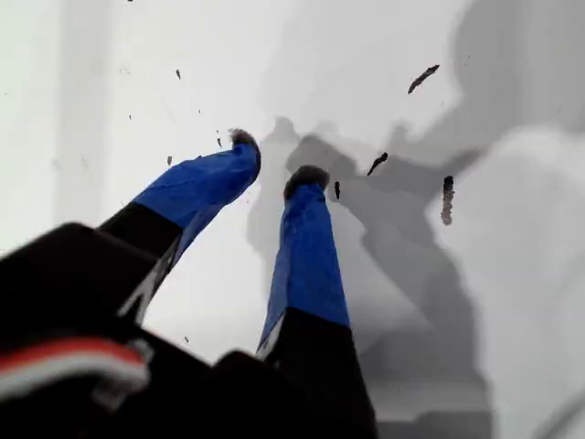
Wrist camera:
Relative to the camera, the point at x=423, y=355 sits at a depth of 18 centimetres.
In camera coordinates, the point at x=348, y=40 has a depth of 16 centimetres.
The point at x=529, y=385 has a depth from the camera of 16 centimetres.
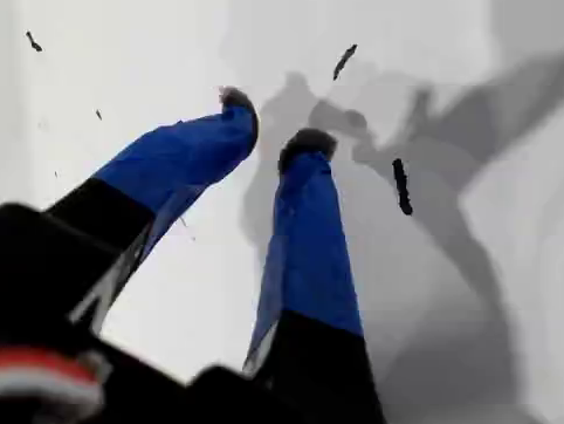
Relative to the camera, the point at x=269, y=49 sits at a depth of 18 centimetres.
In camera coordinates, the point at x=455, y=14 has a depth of 16 centimetres.
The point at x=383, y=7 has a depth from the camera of 17 centimetres.
